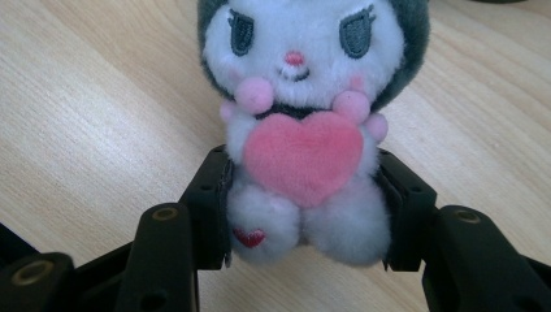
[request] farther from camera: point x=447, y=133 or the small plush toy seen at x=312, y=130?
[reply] Point x=447, y=133.
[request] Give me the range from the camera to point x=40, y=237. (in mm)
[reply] 135mm.
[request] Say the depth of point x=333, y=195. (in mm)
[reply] 63mm.
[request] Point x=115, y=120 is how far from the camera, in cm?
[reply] 13.6cm.
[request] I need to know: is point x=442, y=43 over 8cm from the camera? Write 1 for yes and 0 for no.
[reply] 1
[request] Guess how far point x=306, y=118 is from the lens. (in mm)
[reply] 64mm.
